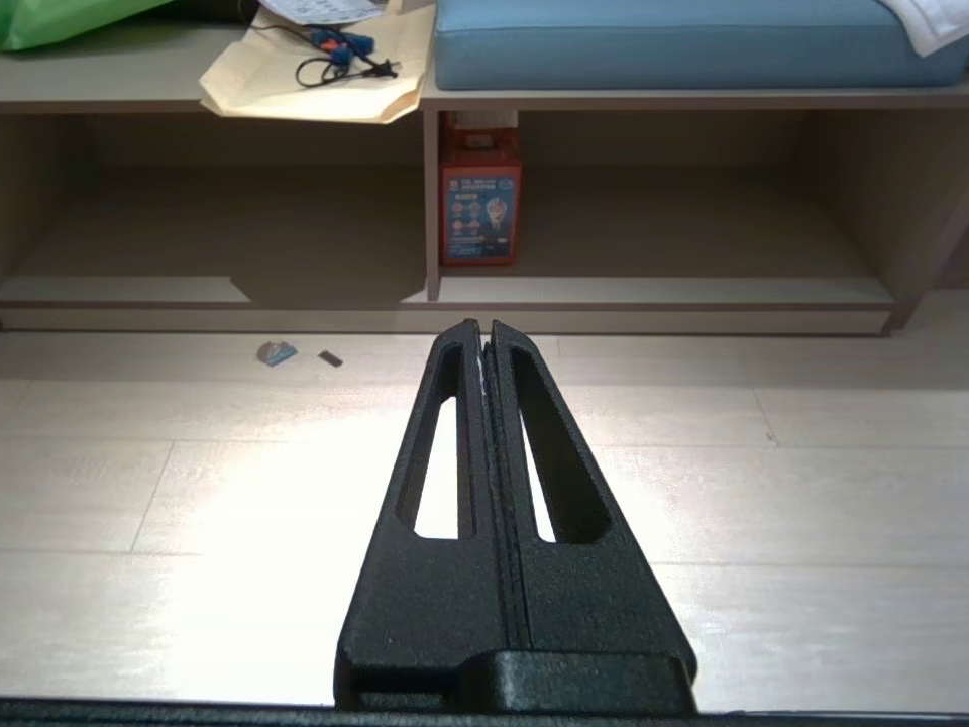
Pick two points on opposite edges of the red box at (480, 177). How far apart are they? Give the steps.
True size ≈ 22.7 cm
Opposite edges: (478, 264), (482, 130)
Size in the image = sqrt((482 - 478)^2 + (264 - 130)^2) = 134 px
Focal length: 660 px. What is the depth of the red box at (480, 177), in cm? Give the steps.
Depth = focal length * true size / size in the image = 660 * 22.7 / 134 = 111.8 cm
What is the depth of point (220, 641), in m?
0.792
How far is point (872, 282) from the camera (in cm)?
114.0
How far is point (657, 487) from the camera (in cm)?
93.5
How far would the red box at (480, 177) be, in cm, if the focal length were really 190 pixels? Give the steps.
Depth = focal length * true size / size in the image = 190 * 22.7 / 134 = 32.2 cm
